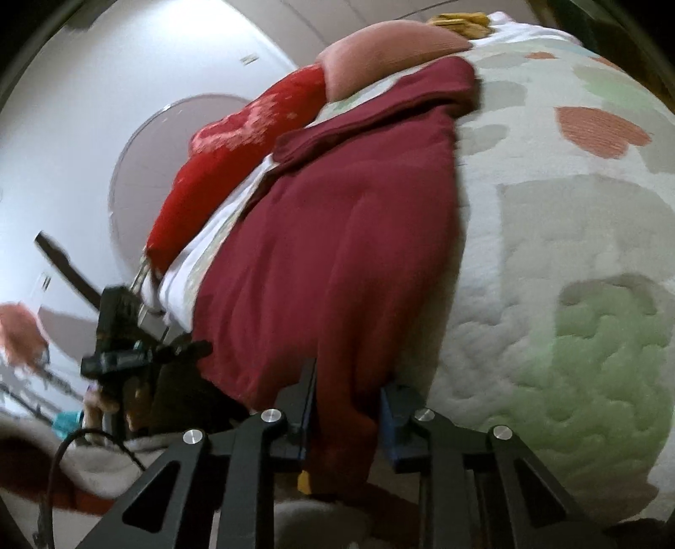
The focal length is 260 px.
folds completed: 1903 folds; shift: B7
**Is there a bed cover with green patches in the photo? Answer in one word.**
Yes

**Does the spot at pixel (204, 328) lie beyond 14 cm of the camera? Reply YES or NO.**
YES

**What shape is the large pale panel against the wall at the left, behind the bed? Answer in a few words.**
Round, like a disc

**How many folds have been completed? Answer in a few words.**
1903 folds

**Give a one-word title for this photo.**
Bedding

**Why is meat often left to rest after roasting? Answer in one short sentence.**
Resting helps the meat keep its juices when it is cut.

